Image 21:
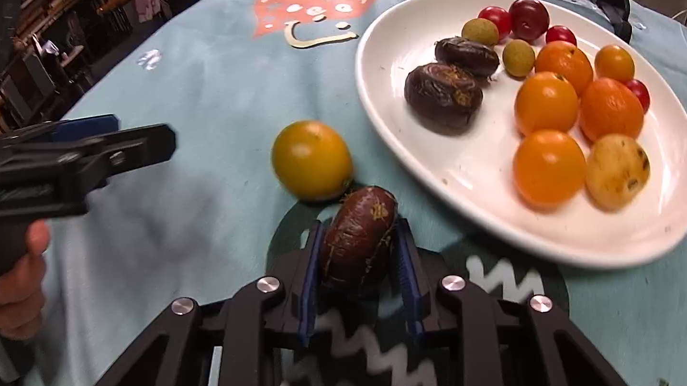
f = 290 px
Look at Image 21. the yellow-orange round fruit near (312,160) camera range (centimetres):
12.9
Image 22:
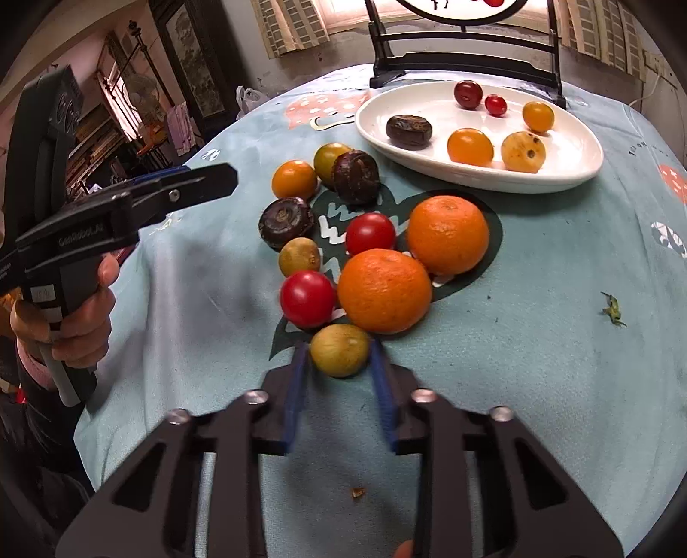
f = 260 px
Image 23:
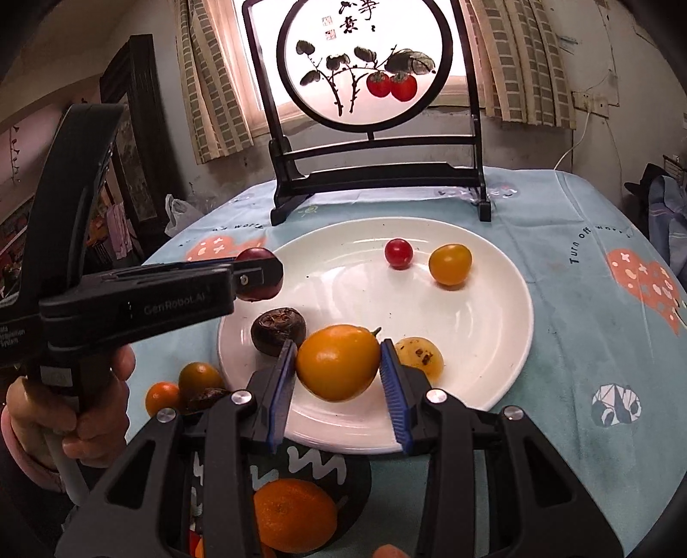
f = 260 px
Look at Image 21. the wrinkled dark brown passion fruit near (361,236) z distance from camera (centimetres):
10.3
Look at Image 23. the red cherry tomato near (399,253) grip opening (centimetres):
2.9
